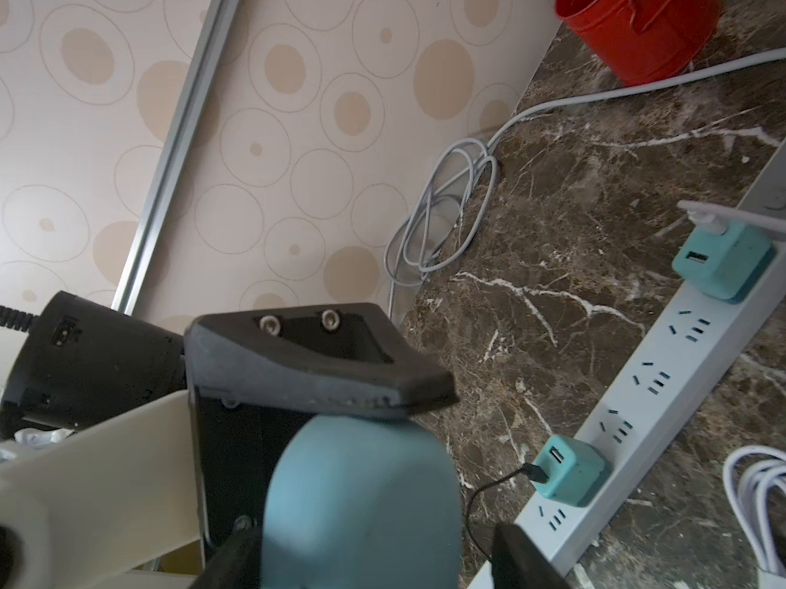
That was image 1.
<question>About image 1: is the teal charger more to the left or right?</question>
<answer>Right.</answer>
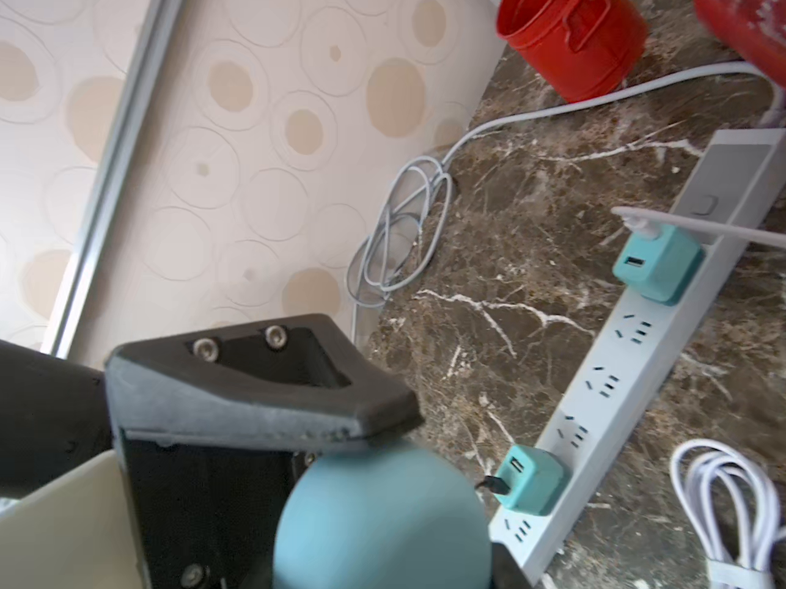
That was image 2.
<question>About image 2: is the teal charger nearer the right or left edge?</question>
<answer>Right.</answer>
